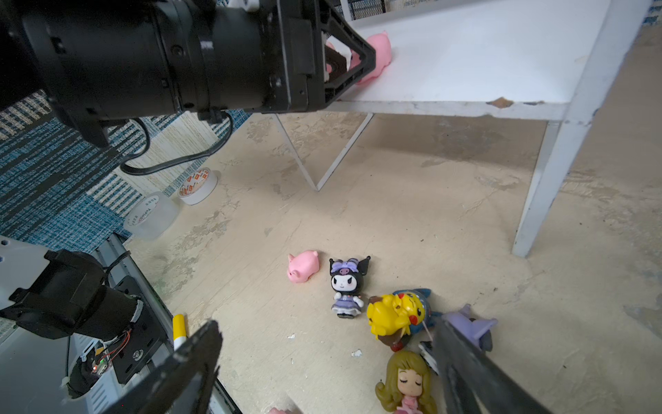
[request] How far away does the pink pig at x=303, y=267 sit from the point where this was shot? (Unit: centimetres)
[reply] 29.8 centimetres
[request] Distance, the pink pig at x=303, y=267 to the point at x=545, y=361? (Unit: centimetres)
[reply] 23.8 centimetres
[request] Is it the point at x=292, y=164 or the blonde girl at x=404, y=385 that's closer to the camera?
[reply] The blonde girl at x=404, y=385
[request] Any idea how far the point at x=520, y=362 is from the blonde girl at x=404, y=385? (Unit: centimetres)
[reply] 10.0 centimetres
